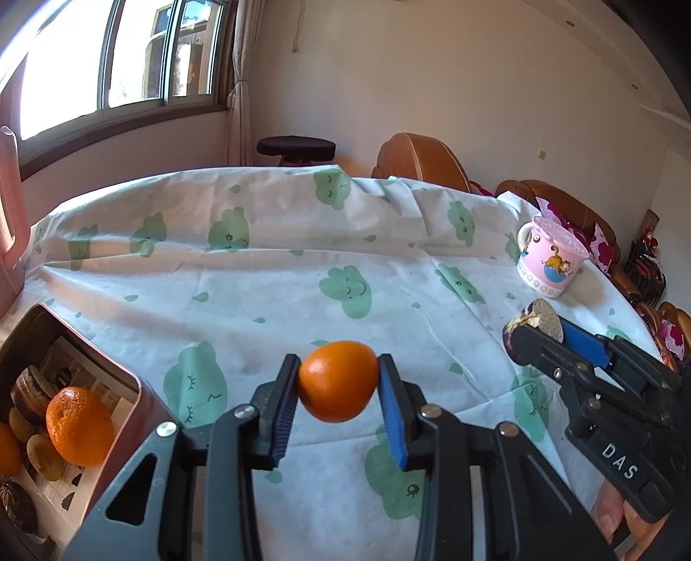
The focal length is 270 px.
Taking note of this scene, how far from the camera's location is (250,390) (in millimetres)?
144

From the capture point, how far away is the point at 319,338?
0.600ft

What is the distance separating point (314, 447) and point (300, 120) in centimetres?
242.3

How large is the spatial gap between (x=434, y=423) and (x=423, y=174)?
1205 mm

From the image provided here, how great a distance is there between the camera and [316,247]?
10.39 inches

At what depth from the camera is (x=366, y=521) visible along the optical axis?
0.095 m

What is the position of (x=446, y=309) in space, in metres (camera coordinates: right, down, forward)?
(0.097, 0.012, 0.222)

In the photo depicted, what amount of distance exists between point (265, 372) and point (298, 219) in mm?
169

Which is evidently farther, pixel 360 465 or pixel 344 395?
pixel 360 465

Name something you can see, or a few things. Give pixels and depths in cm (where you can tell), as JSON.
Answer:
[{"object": "desk", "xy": [281, 276], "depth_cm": 22.7}, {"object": "small orange", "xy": [338, 379], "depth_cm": 9.9}, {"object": "tin", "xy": [130, 384]}]

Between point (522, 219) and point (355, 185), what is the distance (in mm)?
307

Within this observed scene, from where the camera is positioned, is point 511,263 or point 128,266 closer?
point 128,266

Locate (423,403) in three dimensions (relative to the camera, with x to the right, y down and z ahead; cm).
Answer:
(3.0, 3.8, 8.3)

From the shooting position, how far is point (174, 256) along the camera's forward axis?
21.2cm

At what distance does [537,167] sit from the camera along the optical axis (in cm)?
185.7

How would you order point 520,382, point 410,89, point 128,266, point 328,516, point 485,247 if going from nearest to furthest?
point 328,516 → point 520,382 → point 128,266 → point 485,247 → point 410,89

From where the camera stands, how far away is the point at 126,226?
0.215 m

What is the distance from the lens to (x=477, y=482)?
112 millimetres
